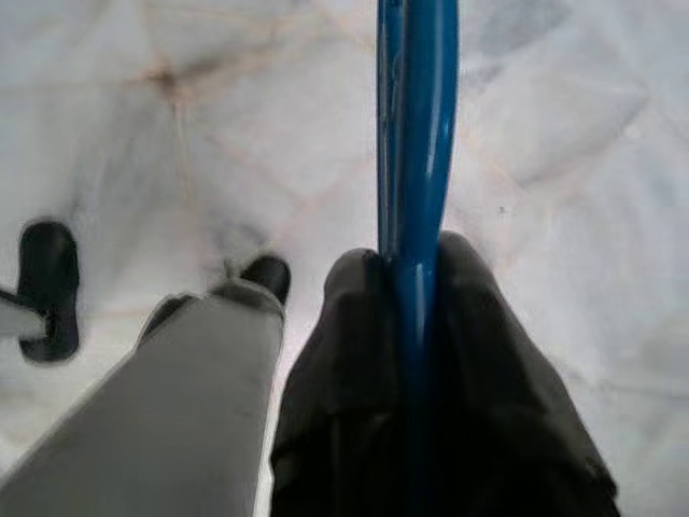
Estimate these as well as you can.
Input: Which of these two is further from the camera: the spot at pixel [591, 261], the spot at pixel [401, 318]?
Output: Farther: the spot at pixel [591, 261]
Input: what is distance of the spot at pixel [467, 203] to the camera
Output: I'd estimate 64.4 cm.
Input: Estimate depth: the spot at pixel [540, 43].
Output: Roughly 63.9 cm.
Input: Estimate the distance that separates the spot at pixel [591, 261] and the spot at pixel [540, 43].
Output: About 33.6 cm.
